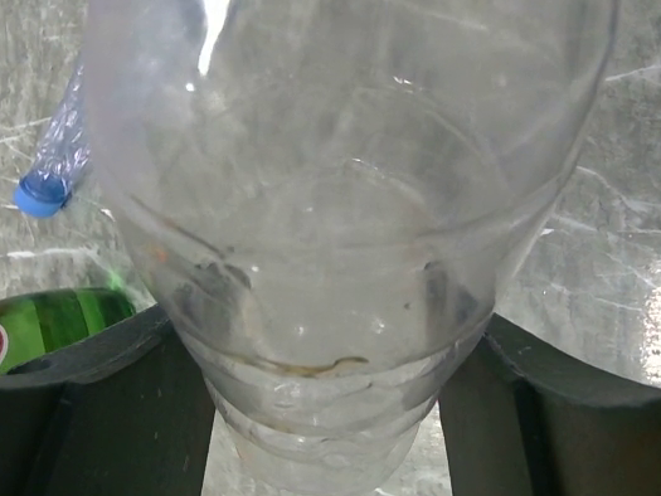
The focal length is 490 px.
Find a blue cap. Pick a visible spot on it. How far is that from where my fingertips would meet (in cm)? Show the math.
Where the fingertips would meet: pixel (333, 283), depth ≈ 14.9 cm
Blue cap: pixel (40, 199), depth ≈ 37.2 cm
Ahead = object depth - fingertip depth = 37.2 - 14.9 = 22.3 cm
Right of the fingertips ≈ -23.2 cm
Down from the fingertips ≈ -3.7 cm
Straight-line distance = sqrt(ahead^2 + right^2 + down^2) = sqrt(22.3^2 + (-23.2)^2 + (-3.7)^2) = 32.4 cm
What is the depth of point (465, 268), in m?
0.29
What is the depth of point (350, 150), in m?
0.29
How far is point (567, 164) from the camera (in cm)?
27.8
